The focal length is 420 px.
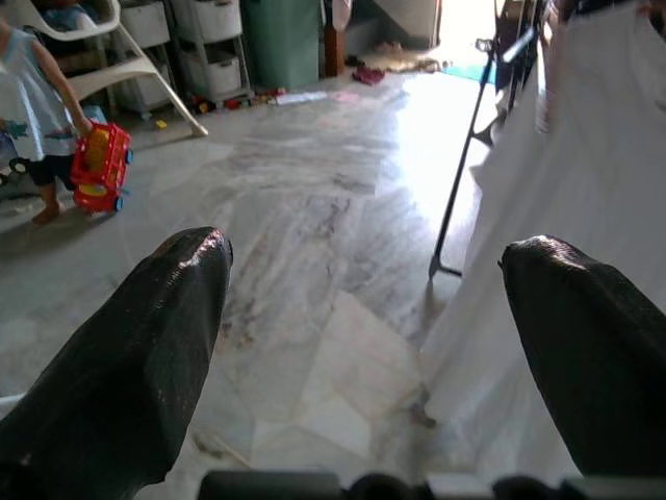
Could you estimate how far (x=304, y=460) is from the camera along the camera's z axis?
83.9cm

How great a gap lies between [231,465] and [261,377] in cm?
19.5

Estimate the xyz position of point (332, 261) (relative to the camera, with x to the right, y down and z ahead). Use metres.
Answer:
(0.001, 0.044, 1.273)

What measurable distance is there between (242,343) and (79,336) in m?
1.04

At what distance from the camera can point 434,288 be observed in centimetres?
118.2

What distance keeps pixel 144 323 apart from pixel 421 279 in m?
1.18

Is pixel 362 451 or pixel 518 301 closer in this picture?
pixel 518 301

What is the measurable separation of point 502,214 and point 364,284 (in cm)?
58.0

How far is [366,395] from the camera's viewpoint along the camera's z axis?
0.94 metres

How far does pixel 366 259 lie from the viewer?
1278mm

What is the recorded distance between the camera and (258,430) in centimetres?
88.7

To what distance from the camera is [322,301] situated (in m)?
1.15

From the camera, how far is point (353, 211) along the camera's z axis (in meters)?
1.47

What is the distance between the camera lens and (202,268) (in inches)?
3.22

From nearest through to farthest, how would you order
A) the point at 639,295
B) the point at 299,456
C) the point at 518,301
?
the point at 639,295 → the point at 518,301 → the point at 299,456

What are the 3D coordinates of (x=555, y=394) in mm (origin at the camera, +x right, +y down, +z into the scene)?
(44, 29, 83)

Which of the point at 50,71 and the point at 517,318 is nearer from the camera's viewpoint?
the point at 517,318

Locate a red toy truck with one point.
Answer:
(98, 166)
